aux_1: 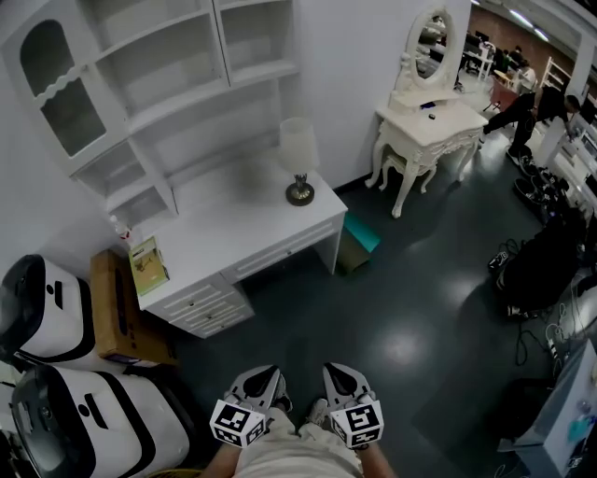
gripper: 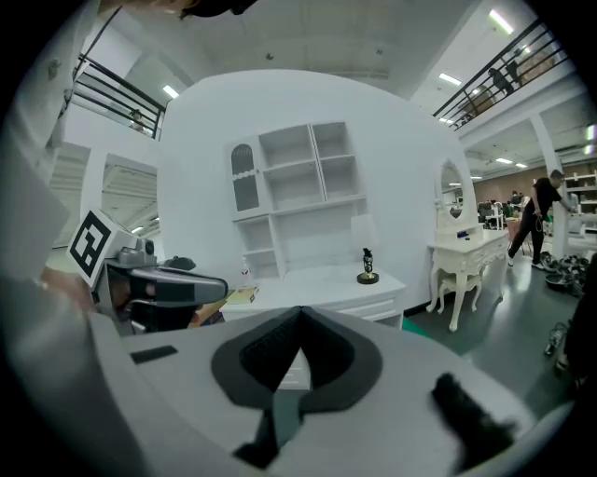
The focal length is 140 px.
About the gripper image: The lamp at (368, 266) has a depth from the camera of 2.5 ft.
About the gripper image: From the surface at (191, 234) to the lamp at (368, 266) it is 5.3 ft.
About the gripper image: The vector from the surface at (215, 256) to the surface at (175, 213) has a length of 2.3 ft.
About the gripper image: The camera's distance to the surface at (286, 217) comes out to 4.0 ft.
